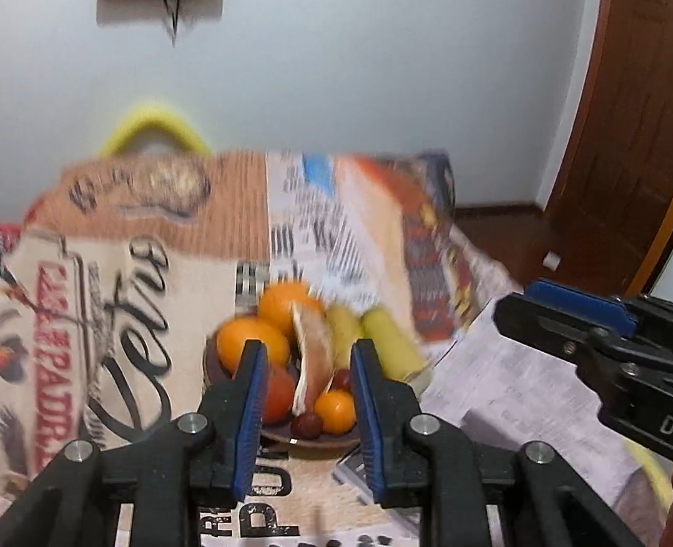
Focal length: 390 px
Give the depth of the point at [126, 371] relative to the camera. I need it in cm.
29.5 cm
Estimate depth: the point at [248, 222]. I need it in cm.
52.5 cm
Tell me the distance between the point at [80, 422] and the point at [328, 50]. I need it in cm.
132.7 cm
What is the Euclidean distance between the point at [539, 449] and the point at [45, 340] (cm)?
38.2 cm
Checking: how far is the point at [328, 50] from my camera right now (cm)?
119.1 cm
